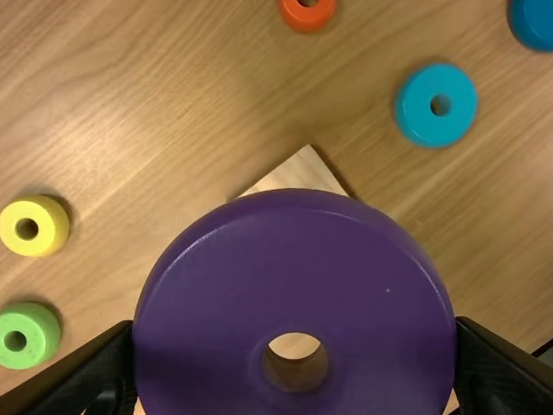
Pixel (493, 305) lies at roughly 31.9 cm from the camera.
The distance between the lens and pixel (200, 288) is 7.8 cm.
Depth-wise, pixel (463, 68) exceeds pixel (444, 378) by 21.0 cm.
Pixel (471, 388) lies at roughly 7.9 cm from the camera.
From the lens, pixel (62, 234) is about 28.8 cm away.
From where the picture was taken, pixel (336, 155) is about 29.7 cm away.
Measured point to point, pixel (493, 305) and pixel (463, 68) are 20.7 cm apart.
